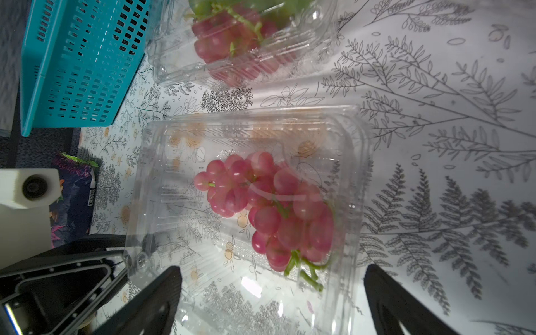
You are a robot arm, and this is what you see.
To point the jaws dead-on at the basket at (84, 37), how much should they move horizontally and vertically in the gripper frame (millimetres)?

It's 262 mm left and 124 mm up.

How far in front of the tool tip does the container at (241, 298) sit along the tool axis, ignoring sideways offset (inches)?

Something like 1.9 in.

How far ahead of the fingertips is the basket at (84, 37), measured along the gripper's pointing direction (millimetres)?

I'd say 246 mm.

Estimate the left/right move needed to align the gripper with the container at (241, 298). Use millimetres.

Maybe 29 mm left.

